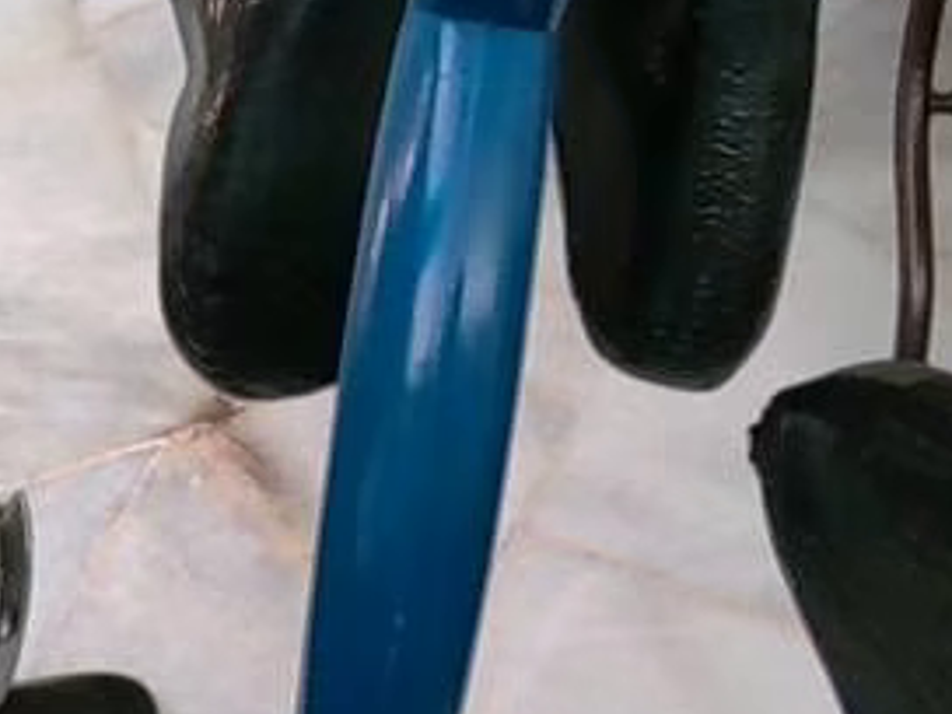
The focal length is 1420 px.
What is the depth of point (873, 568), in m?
0.086
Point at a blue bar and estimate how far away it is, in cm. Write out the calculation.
Pixel: (411, 572)
Edge pixels: (335, 441), (505, 465)
Apparent size = sqrt((505 - 335)^2 + (465 - 441)^2) = 172 px
Physical size: about 1.0 cm
Depth = focal length * physical size / apparent size = 1420 * 1.0 / 172 = 8.3 cm
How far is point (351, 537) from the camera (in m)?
0.084
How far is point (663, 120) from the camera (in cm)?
10.0
